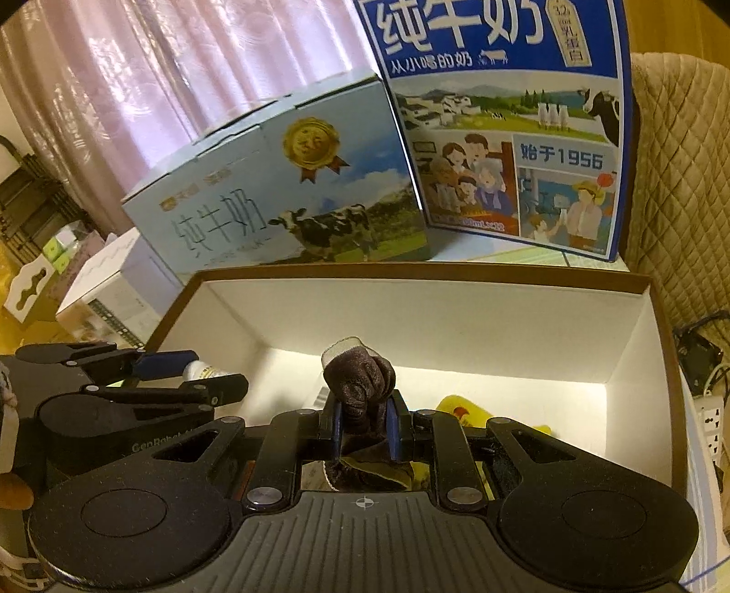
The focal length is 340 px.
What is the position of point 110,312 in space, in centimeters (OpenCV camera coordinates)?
(-34.2, -0.4, 36.8)

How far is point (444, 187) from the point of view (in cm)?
33.7

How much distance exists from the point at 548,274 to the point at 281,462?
15.6cm

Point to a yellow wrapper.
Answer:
(466, 411)

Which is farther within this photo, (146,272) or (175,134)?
(175,134)

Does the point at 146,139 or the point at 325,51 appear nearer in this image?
the point at 325,51

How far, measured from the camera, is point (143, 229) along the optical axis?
0.947 ft

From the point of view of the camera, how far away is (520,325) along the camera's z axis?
0.20m

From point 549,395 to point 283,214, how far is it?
0.903 ft

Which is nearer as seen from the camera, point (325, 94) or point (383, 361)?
point (383, 361)

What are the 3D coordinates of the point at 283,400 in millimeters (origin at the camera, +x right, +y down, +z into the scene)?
(-76, 79, 305)

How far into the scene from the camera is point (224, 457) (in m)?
0.07

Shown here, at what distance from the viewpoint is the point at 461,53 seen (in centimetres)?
20.9

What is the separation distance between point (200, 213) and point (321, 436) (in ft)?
0.91

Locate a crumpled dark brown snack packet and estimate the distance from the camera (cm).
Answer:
(361, 388), 12.5 cm

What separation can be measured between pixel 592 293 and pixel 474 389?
12.5cm

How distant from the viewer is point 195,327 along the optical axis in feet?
0.92

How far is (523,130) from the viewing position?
0.775 ft

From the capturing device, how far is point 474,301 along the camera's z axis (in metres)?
0.19
